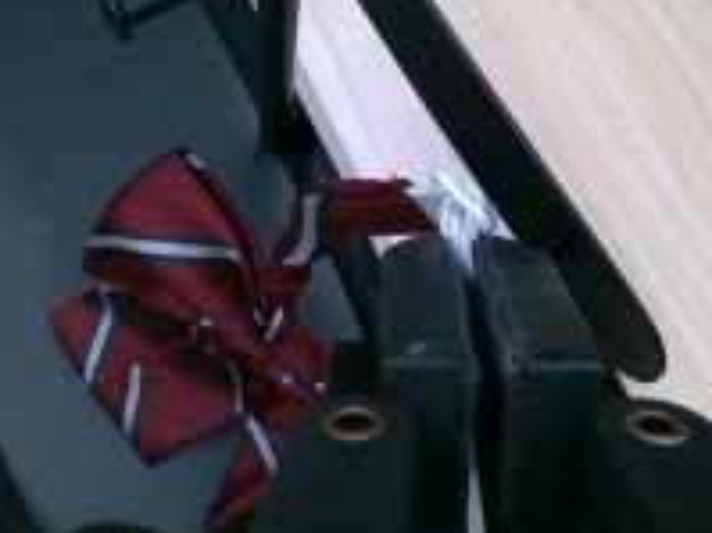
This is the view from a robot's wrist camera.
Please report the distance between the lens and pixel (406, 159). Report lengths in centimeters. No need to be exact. 32 centimeters from the camera.
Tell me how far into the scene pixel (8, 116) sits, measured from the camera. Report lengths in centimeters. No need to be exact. It's about 30 centimeters away.
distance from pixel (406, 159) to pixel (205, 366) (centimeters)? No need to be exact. Straight line: 12 centimeters.
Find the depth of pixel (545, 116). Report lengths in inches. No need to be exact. Close to 13 inches.
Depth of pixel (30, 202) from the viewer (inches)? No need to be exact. The depth is 11 inches.
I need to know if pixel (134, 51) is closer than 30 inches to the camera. yes
